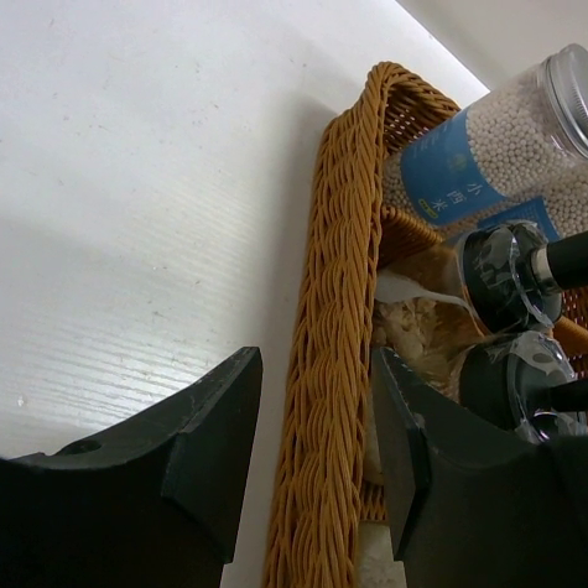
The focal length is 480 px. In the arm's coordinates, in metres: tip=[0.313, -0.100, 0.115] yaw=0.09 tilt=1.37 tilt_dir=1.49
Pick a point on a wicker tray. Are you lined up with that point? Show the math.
Wicker tray: pixel (321, 500)
Spot straight below the gripper: (175, 412)
Offset right in the image ≈ 0.052 m
Offset up in the image ≈ -0.038 m
Image right, in the arm's axes = (cos(yaw), sin(yaw)) = (cos(0.09), sin(0.09)) = (0.996, 0.090)
Image up, in the arm's axes = (-sin(yaw), cos(yaw)) = (-0.090, 0.996)
Move = offset right · image right + offset up · image up = 0.052 · (0.996, 0.090) + (-0.038) · (-0.090, 0.996) = (0.055, -0.033) m
Target = tip + move = (0.313, -0.100) + (0.055, -0.033) = (0.368, -0.133) m
Length of the move = √(0.055² + (-0.033)²) = 0.064 m
Lined up (within 0.02 m)? 0.064 ≥ 0.02, so no
